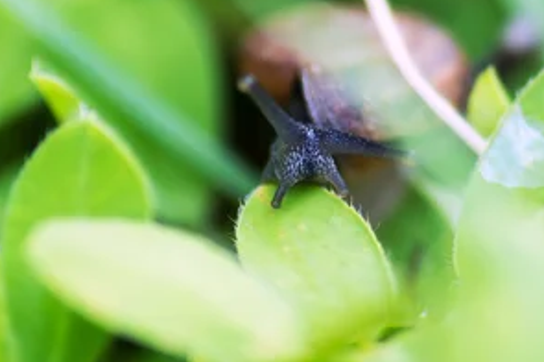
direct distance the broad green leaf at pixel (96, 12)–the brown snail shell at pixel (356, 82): 1.3 inches
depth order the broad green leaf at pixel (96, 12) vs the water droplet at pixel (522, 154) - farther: The broad green leaf
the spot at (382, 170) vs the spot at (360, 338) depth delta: 1.2 inches
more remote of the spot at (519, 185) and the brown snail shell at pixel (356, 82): The brown snail shell at pixel (356, 82)
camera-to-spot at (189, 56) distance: 6.2 inches
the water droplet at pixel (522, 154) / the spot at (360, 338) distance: 0.7 inches
